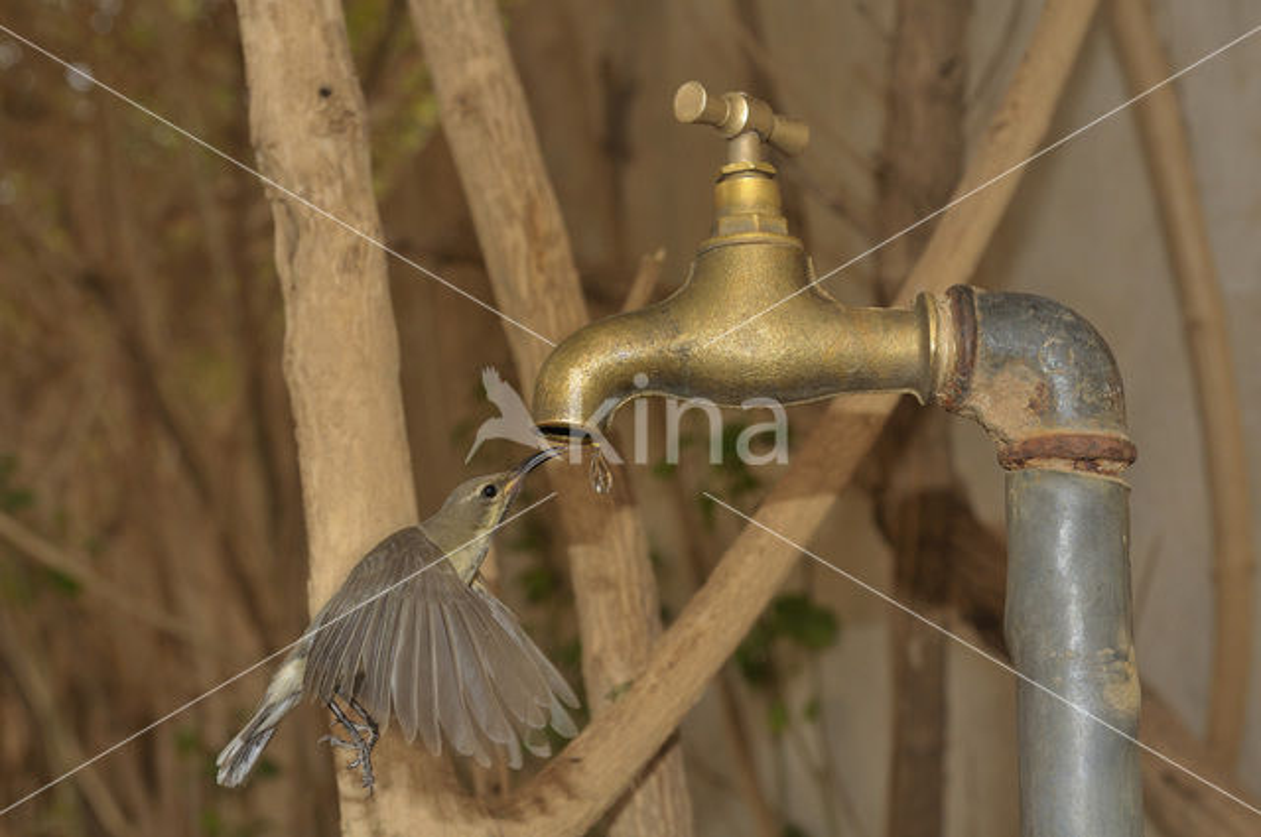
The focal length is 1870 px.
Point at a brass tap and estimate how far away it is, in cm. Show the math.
Pixel: (739, 306)
Edges: (534, 408), (929, 302)
Span in pixels = √((929 − 534)² + (408 − 302)²) = 409 px
Actual span ≈ 8.5 cm
Depth = focal length × actual span / span in pixels = 1870 × 8.5 / 409 = 38.9 cm
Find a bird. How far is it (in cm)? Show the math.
Pixel: (420, 648)
Edges: (227, 786), (558, 448)
Span in pixels = √((558 − 227)² + (786 − 448)²) = 473 px
Actual span ≈ 9.9 cm
Depth = focal length × actual span / span in pixels = 1870 × 9.9 / 473 = 39.1 cm
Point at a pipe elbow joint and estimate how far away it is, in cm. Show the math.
Pixel: (1035, 381)
Edges: (944, 298), (1126, 465)
Span in pixels = √((1126 − 944)² + (465 − 298)²) = 247 px
Actual span ≈ 5.1 cm
Depth = focal length × actual span / span in pixels = 1870 × 5.1 / 247 = 38.6 cm
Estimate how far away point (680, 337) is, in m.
0.389
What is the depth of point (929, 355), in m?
0.387
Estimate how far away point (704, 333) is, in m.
0.389
